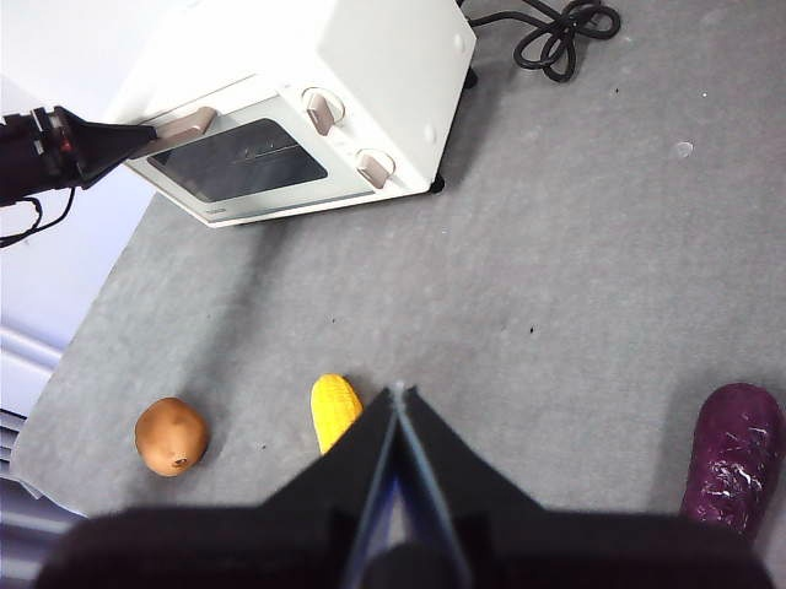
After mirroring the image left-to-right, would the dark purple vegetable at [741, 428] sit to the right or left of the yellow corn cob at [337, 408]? left
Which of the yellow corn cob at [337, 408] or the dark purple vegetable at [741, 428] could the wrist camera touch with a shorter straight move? the dark purple vegetable
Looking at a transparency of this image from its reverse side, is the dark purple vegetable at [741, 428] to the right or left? left
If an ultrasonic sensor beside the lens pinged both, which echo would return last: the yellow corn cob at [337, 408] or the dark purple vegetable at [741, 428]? the yellow corn cob
